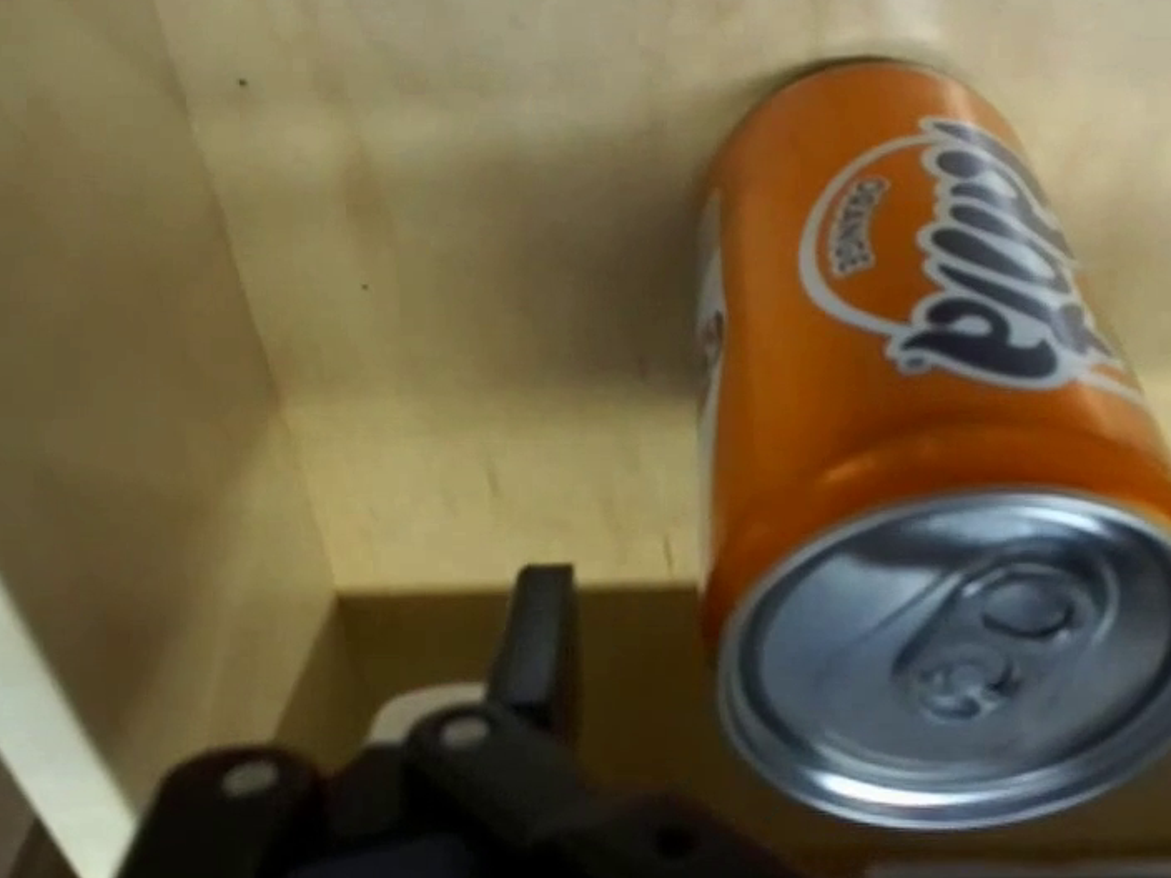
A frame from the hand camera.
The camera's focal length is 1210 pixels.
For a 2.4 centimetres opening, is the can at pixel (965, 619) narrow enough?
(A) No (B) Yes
(A)

